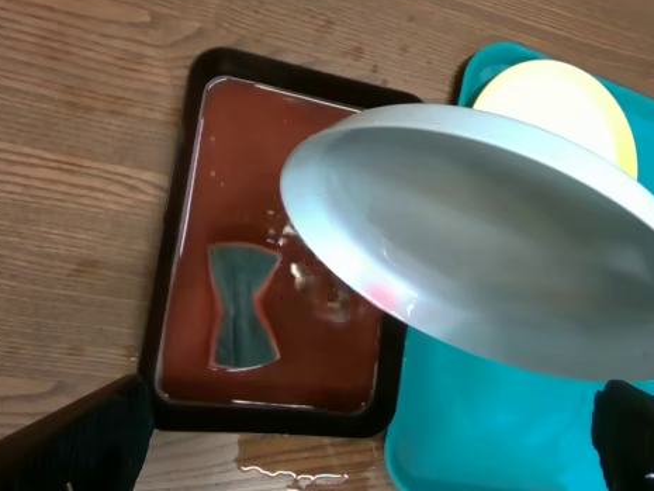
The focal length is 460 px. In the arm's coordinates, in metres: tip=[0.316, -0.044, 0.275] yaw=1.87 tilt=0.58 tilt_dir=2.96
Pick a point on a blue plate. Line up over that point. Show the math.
Blue plate: at (485, 224)
Going straight down, the gripper lands at: (270, 299)
Error right in the image: about 0.080 m
Error up in the image: about 0.046 m
Image right, in the arm's axes = (cos(yaw), sin(yaw)) = (cos(1.87), sin(1.87)) = (-0.295, 0.956)
Image up, in the arm's axes = (-sin(yaw), cos(yaw)) = (-0.956, -0.295)
Move = error right * image right + error up * image up = 0.080 * (-0.295, 0.956) + 0.046 * (-0.956, -0.295) = (-0.068, 0.063) m
Goal = tip + move = (0.316, -0.044) + (-0.068, 0.063) = (0.248, 0.019) m
Distance to move = sqrt((-0.068)^2 + 0.063^2) = 0.093 m
Already lined up (within 0.02 m)? 0.093 >= 0.02, so no
